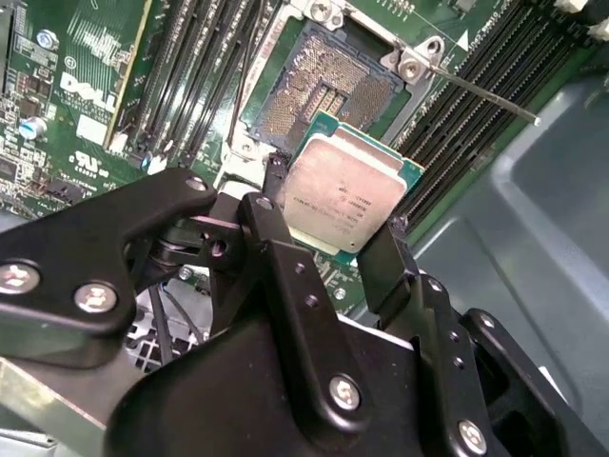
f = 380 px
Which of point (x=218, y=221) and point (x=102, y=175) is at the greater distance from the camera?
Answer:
Point (x=102, y=175)
